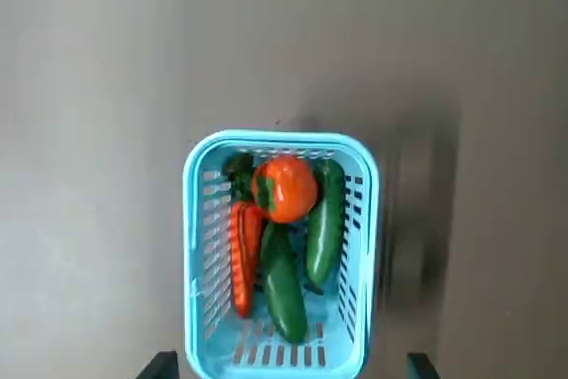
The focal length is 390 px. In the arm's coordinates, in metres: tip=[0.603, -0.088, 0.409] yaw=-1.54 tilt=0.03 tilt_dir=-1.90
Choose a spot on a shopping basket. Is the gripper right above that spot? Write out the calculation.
Shopping basket: at (202, 279)
Spot straight below the gripper: (303, 224)
Error right in the image ≈ -0.111 m
Error up in the image ≈ -0.044 m
Image right, in the arm's axes = (cos(yaw), sin(yaw)) = (cos(-1.54), sin(-1.54)) = (0.031, -1.000)
Image up, in the arm's axes = (-sin(yaw), cos(yaw)) = (1.000, 0.031)
Move = error right × image right + error up × image up = -0.111 × (0.031, -1.000) + (-0.044) × (1.000, 0.031) = (-0.047, 0.110) m
New position = tip + move = (0.603, -0.088) + (-0.047, 0.110) = (0.556, 0.022) m
Distance to move = √((-0.047)² + 0.110²) = 0.120 m
Lined up (within 0.02 m)? 0.120 ≥ 0.02, so no
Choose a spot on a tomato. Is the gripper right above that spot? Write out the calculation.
Tomato: at (285, 188)
Spot straight below the gripper: (303, 224)
Error right in the image ≈ -0.019 m
Error up in the image ≈ 0.055 m
Image right, in the arm's axes = (cos(yaw), sin(yaw)) = (cos(-1.54), sin(-1.54)) = (0.031, -1.000)
Image up, in the arm's axes = (-sin(yaw), cos(yaw)) = (1.000, 0.031)
Move = error right × image right + error up × image up = -0.019 × (0.031, -1.000) + 0.055 × (1.000, 0.031) = (0.054, 0.021) m
New position = tip + move = (0.603, -0.088) + (0.054, 0.021) = (0.657, -0.067) m
Distance to move = √(0.054² + 0.021²) = 0.058 m
Lined up (within 0.02 m)? 0.058 ≥ 0.02, so no
